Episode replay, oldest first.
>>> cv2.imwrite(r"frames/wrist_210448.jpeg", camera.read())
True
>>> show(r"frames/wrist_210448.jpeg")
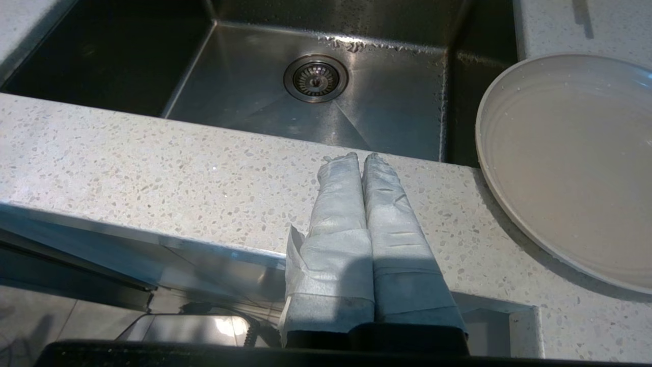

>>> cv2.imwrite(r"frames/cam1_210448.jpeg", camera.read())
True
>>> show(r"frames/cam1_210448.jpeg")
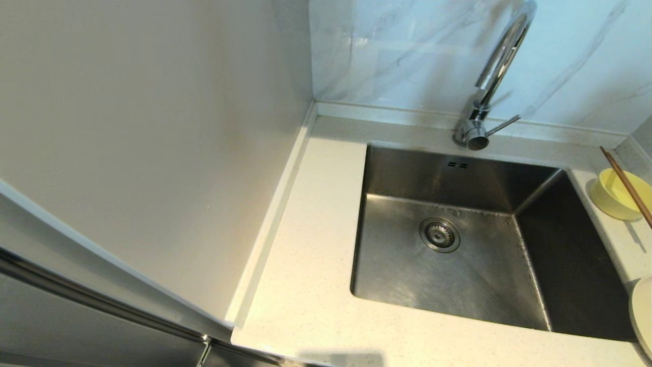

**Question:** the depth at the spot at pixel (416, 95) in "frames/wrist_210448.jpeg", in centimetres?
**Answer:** 57.2

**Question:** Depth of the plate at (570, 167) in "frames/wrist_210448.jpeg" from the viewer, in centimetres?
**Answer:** 24.4

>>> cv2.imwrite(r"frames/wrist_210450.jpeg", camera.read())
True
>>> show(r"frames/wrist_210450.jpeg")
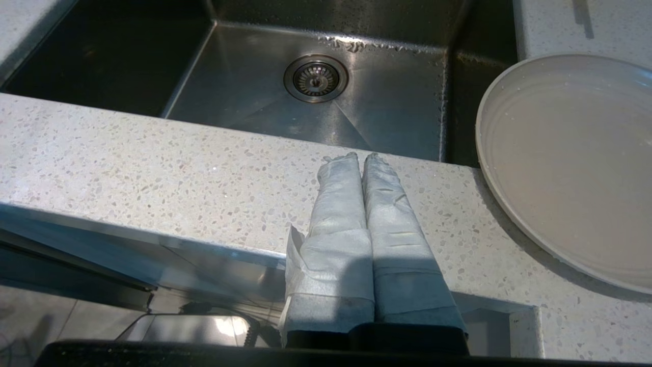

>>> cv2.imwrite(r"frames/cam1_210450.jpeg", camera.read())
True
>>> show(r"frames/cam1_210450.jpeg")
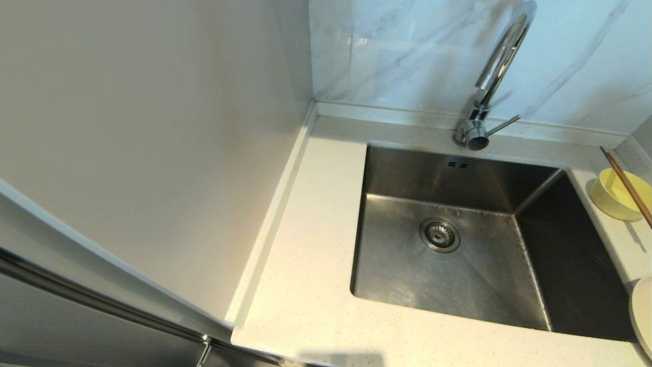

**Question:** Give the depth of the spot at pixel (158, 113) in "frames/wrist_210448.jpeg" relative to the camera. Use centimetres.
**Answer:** 54.9

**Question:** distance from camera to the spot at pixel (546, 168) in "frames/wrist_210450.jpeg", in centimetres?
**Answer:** 24.3

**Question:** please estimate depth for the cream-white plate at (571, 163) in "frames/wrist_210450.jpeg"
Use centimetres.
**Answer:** 24.5

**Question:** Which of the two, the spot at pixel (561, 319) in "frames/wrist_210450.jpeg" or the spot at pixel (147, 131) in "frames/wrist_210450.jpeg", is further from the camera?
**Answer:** spot at pixel (147, 131) in "frames/wrist_210450.jpeg"

